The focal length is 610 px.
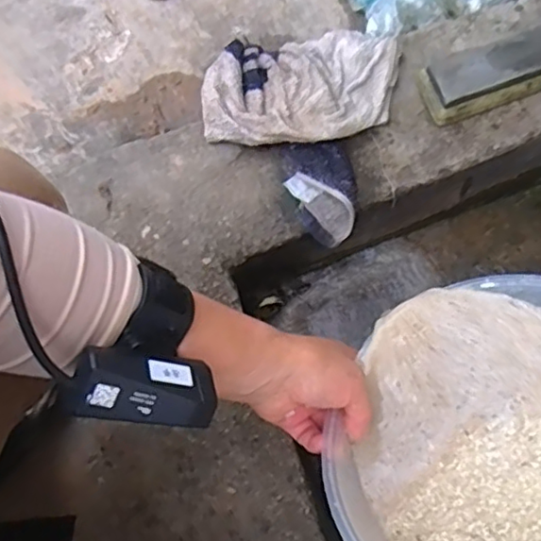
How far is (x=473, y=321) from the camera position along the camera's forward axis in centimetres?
44.8

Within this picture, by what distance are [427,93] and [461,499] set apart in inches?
14.15

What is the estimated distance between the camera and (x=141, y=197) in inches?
23.18

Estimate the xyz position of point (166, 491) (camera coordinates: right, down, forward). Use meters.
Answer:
(-0.088, 0.189, 0.536)

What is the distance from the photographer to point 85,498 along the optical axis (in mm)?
602

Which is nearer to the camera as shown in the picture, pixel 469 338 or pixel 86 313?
pixel 86 313

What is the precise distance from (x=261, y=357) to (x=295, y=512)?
0.204 meters

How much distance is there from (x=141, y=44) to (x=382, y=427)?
50.5cm

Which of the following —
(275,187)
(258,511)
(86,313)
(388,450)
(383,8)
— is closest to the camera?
(86,313)

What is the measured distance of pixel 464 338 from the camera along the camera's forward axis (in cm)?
44.6

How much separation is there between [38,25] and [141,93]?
0.508ft

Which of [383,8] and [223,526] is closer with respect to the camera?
[223,526]

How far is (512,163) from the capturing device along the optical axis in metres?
0.594

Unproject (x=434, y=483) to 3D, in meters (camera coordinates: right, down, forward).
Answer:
(0.115, 0.149, 0.424)

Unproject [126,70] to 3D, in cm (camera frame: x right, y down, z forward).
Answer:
(-16.2, -22.5, 69.3)

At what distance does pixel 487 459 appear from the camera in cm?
42.1

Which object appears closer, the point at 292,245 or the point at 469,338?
the point at 469,338

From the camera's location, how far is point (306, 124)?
21.52 inches

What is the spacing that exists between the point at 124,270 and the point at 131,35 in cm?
46.6

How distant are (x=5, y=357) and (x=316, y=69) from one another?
377 millimetres

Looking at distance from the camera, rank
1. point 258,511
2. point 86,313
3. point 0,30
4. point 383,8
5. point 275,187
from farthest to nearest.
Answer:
point 0,30, point 383,8, point 275,187, point 258,511, point 86,313

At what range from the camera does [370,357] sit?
1.480ft

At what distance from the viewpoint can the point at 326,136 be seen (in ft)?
1.792
